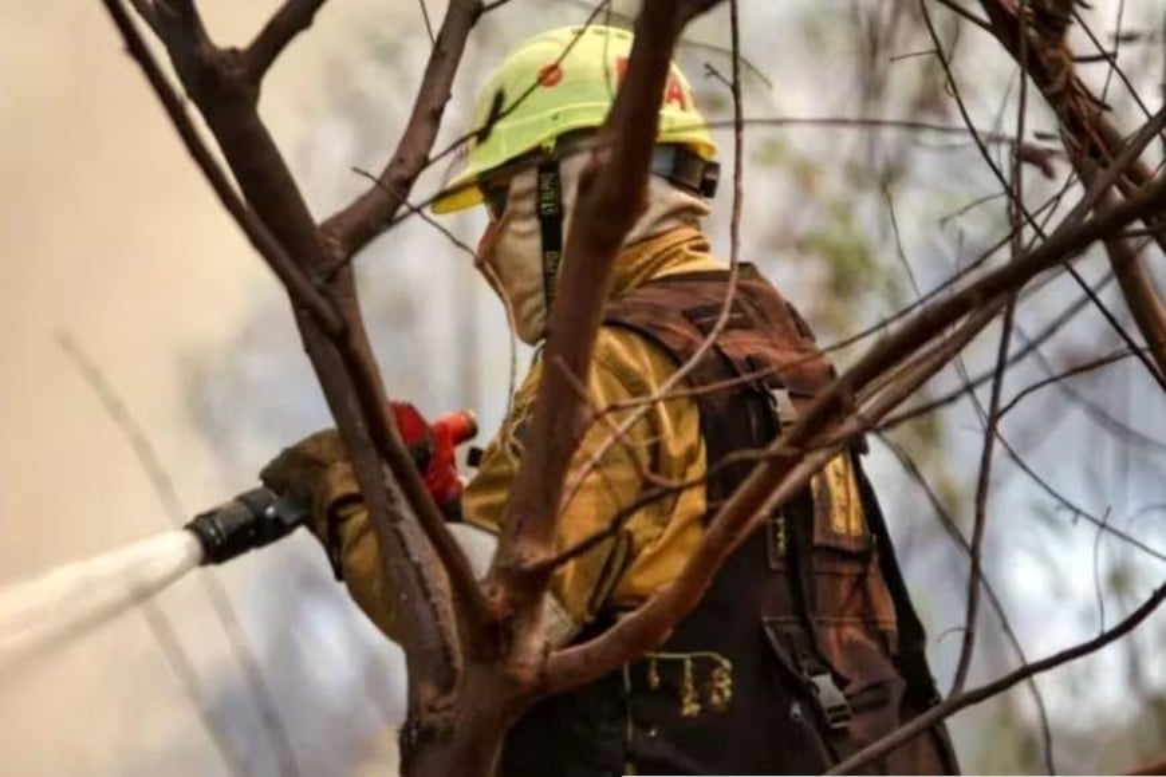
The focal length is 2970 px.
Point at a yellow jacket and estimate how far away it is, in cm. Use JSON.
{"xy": [607, 477], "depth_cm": 246.6}
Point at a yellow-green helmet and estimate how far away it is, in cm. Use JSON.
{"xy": [562, 103], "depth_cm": 288.1}
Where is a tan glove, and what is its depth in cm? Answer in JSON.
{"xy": [318, 485], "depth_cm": 278.4}
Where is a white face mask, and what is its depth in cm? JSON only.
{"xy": [526, 239], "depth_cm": 283.5}
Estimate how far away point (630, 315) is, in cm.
263.2
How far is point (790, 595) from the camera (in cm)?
269.1
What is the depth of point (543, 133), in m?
2.877
